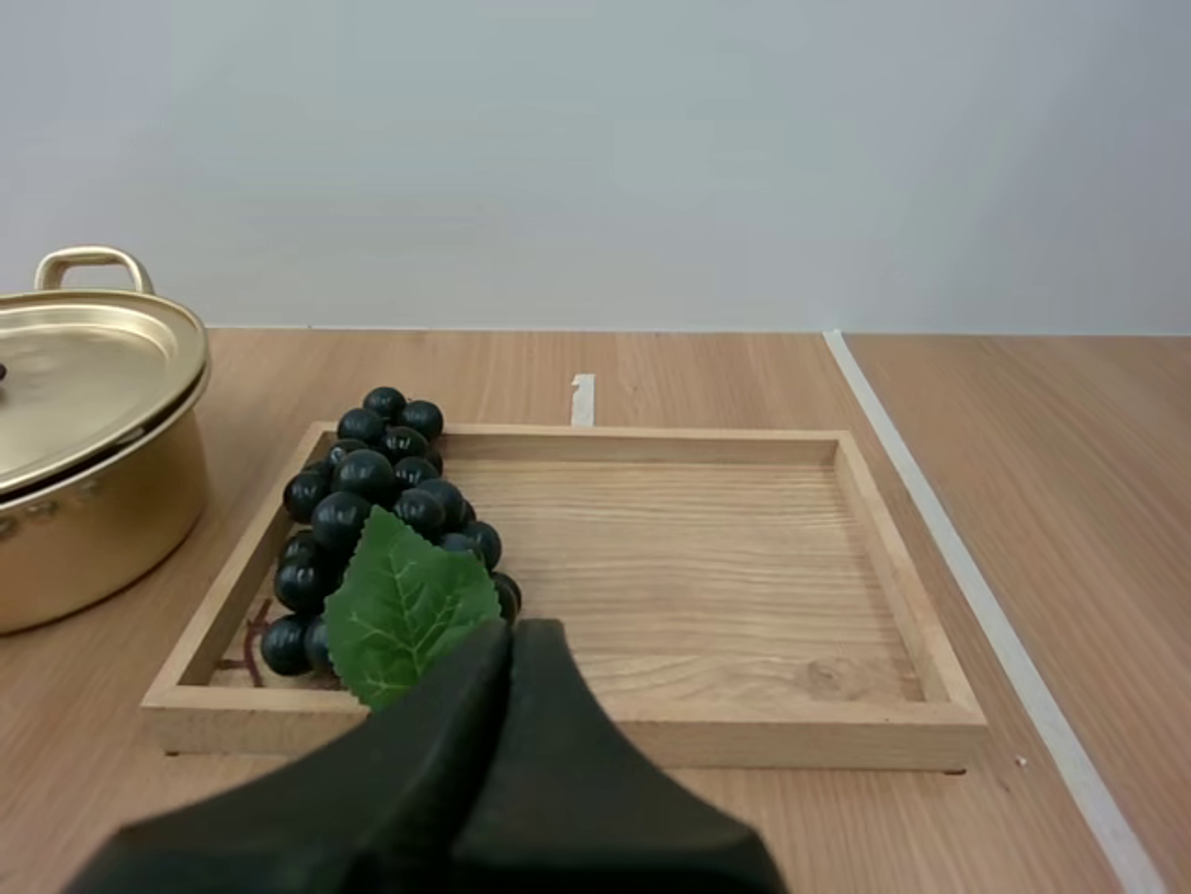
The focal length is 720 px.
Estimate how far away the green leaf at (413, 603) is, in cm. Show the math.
Actual span ≈ 5.0 cm
Edges: (361, 701), (442, 550)
Span in pixels = √((442 - 361)² + (701 - 550)²) = 171 px
Depth = focal length × actual span / span in pixels = 720 × 5.0 / 171 = 21.1 cm
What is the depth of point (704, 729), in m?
0.22
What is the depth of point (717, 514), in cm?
32.2
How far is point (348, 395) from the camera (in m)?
0.42
